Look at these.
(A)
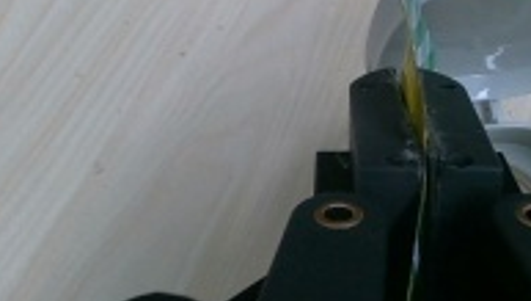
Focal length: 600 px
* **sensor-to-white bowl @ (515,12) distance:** 152 mm.
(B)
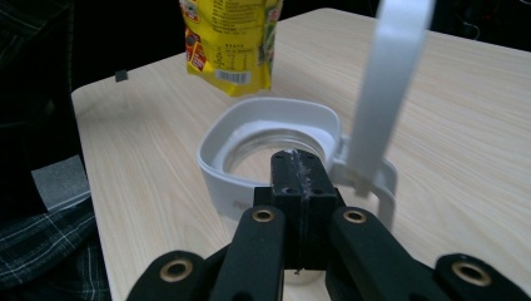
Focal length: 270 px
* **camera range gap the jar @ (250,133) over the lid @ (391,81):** 113 mm.
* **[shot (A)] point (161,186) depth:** 291 mm.
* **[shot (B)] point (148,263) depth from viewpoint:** 215 mm.
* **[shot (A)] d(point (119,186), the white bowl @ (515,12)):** 200 mm.
